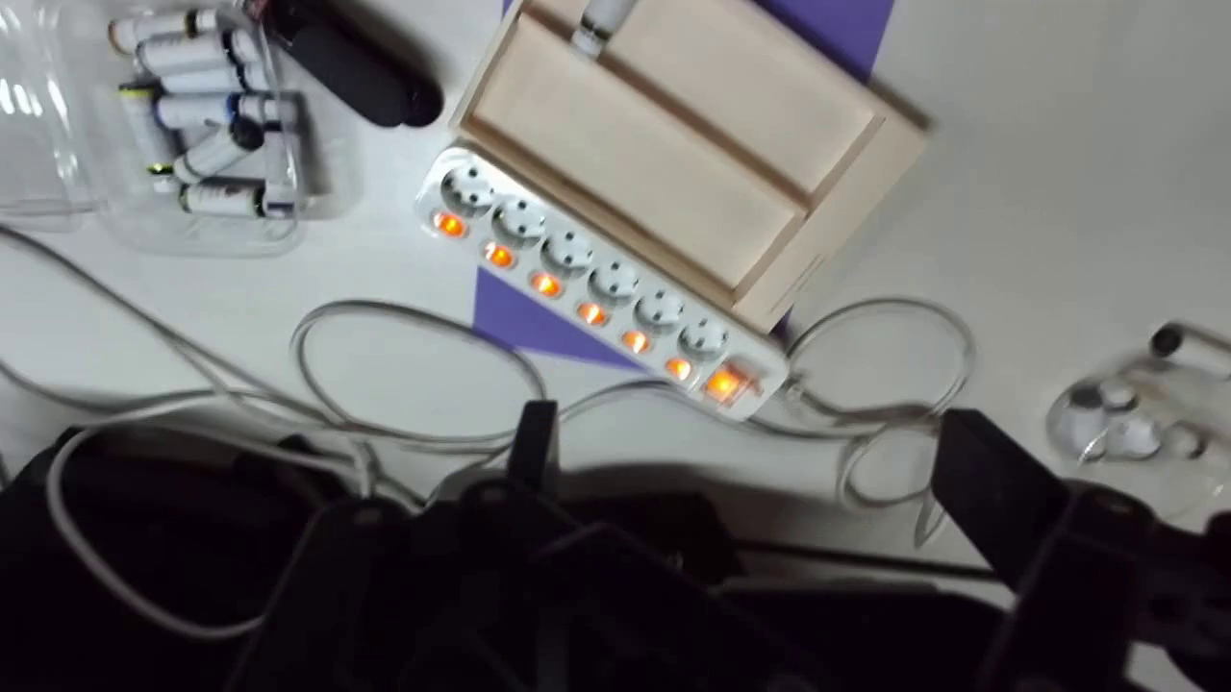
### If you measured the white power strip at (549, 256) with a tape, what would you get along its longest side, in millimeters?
310 millimeters

